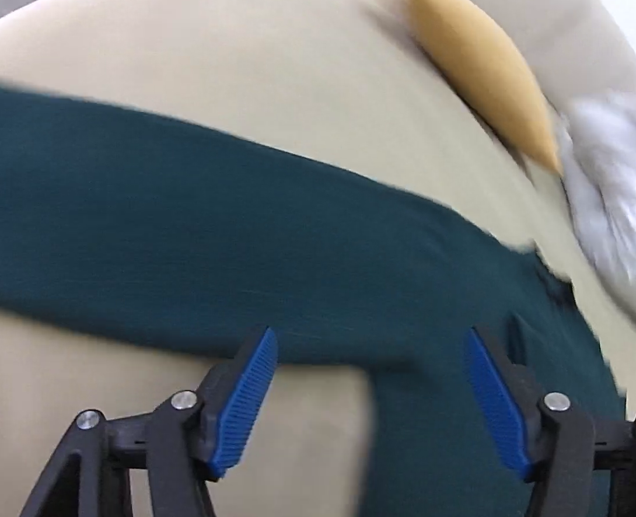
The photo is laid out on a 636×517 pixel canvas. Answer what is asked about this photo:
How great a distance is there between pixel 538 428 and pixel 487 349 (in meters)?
0.032

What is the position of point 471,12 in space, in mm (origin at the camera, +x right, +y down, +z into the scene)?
(221, -372, 406)

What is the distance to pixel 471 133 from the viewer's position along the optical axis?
1.406 feet

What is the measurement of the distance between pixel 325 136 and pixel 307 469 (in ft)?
0.674

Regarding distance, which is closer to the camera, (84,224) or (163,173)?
(84,224)

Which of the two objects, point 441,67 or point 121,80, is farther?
point 441,67

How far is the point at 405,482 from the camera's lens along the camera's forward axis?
0.474ft

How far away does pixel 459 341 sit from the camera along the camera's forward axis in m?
0.214

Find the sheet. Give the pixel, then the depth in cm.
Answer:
[192, 53], 20.1 cm

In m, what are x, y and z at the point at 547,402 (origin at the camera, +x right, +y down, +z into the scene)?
(0.052, 0.036, 0.066)

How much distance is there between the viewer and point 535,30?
1.143m

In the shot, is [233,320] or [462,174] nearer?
[233,320]

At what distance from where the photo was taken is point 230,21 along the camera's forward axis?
240 millimetres

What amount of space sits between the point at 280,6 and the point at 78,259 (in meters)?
0.321

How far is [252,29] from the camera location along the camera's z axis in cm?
25.1

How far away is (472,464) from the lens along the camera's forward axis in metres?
0.171

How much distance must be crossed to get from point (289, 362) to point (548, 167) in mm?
598

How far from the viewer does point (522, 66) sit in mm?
457
